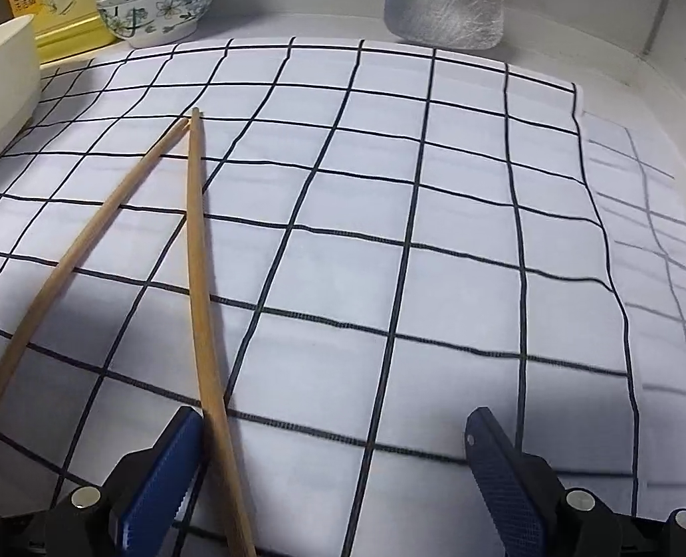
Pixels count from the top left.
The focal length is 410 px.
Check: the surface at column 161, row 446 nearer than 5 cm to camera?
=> No
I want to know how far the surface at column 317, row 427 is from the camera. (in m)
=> Approx. 0.117 m
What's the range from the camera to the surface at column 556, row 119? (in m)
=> Approx. 0.216 m
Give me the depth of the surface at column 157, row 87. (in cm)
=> Approx. 24.5 cm
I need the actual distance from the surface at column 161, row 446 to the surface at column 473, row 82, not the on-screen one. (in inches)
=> Approx. 9.9 in
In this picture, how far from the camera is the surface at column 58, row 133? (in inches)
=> Approx. 8.7 in
